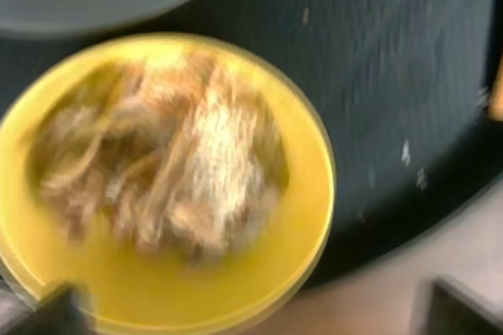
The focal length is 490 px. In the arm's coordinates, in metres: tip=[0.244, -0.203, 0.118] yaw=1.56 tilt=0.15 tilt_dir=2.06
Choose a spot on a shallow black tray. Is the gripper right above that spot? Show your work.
Shallow black tray: at (380, 26)
Spot straight below the gripper: (220, 121)
Gap right in the image ≈ 0.069 m
Gap up in the image ≈ 0.033 m
Image right, in the arm's axes = (cos(yaw), sin(yaw)) = (cos(1.56), sin(1.56)) = (0.011, 1.000)
Image up, in the arm's axes = (-sin(yaw), cos(yaw)) = (-1.000, 0.011)
Move = gap right × image right + gap up × image up = 0.069 × (0.011, 1.000) + 0.033 × (-1.000, 0.011) = (-0.032, 0.069) m
Goal = tip + move = (0.244, -0.203) + (-0.032, 0.069) = (0.212, -0.134) m
Distance to move = √((-0.032)² + 0.069²) = 0.076 m
Lined up (within 0.02 m)? 0.076 ≥ 0.02, so no
